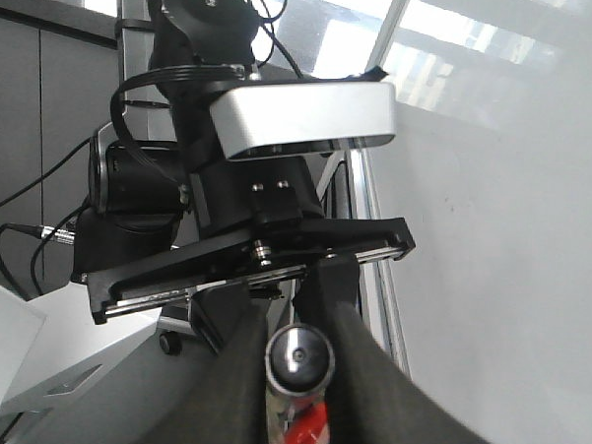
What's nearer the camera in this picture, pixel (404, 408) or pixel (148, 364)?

Pixel (404, 408)

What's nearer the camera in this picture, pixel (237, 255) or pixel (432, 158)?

Pixel (237, 255)

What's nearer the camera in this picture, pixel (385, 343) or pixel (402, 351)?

Pixel (402, 351)

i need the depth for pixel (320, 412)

4.6 inches

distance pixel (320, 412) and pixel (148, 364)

56.9 inches

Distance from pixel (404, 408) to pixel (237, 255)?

6.0 inches

